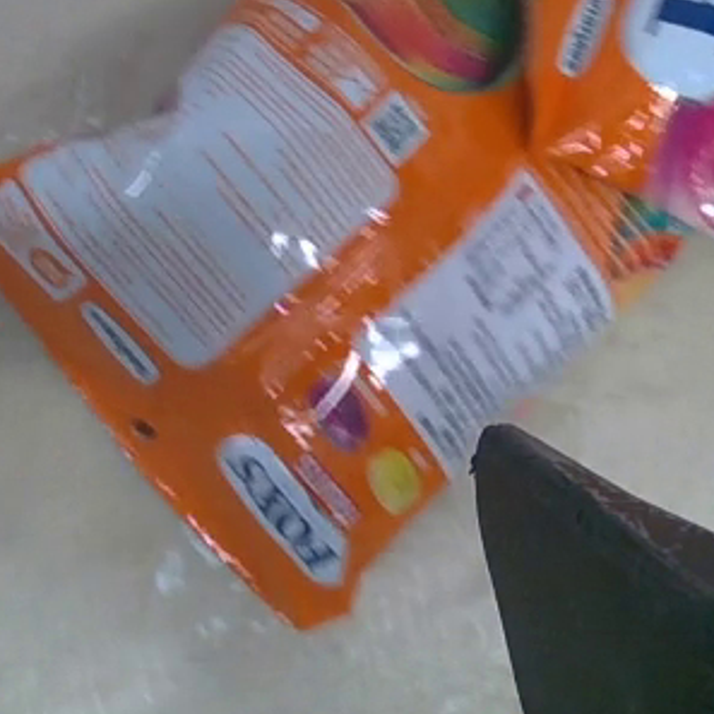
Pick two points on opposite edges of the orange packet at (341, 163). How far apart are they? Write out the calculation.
Actual span ≈ 11.1 cm
Edges: (224, 20), (527, 390)
Apparent span = √((527 - 224)² + (390 - 20)²) = 478 px
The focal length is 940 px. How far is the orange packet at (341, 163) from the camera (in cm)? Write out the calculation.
Distance from the camera = focal length · actual span / apparent span = 940 · 11.1 / 478 = 21.8 cm
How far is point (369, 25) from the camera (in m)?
0.20
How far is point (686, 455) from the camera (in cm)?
25.8
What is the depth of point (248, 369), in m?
0.20
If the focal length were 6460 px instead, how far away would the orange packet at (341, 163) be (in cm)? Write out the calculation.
Distance from the camera = focal length · actual span / apparent span = 6460 · 11.1 / 478 = 150.0 cm
